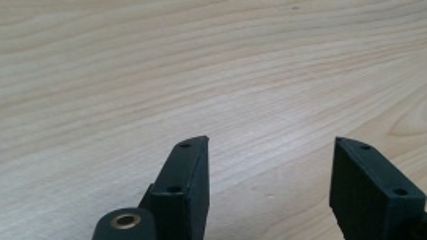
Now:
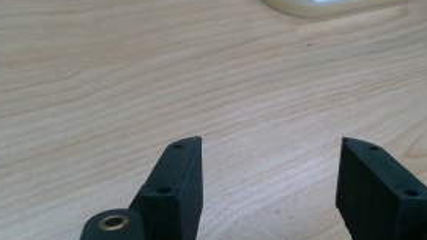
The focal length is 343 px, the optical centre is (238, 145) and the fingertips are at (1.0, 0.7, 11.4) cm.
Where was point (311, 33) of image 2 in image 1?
out of view
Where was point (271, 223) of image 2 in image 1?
[248, 201]
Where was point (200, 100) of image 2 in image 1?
[173, 60]
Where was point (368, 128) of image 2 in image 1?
[352, 102]
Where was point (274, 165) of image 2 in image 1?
[253, 136]
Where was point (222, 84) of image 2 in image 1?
[199, 44]
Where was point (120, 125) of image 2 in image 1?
[79, 83]
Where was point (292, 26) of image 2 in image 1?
out of view
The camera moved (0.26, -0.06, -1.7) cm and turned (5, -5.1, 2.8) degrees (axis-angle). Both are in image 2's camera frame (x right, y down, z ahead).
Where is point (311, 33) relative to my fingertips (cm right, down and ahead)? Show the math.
Same point in image 1: out of view, so can't triangulate
Estimated depth: about 26.0 cm
Right of the camera = (x - centre x) * depth / focal length = (311 - 238) * 26.0 / 343 = 5.5 cm
Down from the camera = (y - centre y) * depth / focal length = (33 - 145) * 26.0 / 343 = -8.5 cm
Offset = (right, down, depth) - fingertips = (5.5, -8.5, 26.0) - (1.0, 0.7, 11.4) = (4.5, -9.2, 14.6) cm
Between the fingers? no
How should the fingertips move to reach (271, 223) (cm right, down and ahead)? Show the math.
Same point in image 1: (248, 201)
Lens distortion: small, but the point shifts too little to triangulate reliably
Estimated depth: about 15.1 cm
Right of the camera = (x - centre x) * depth / focal length = (271 - 238) * 15.1 / 343 = 1.5 cm
Down from the camera = (y - centre y) * depth / focal length = (223 - 145) * 15.1 / 343 = 3.4 cm
Offset = (right, down, depth) - fingertips = (1.5, 3.4, 15.1) - (1.0, 0.7, 11.4) = (0.5, 2.7, 3.7) cm
Between the fingers? no
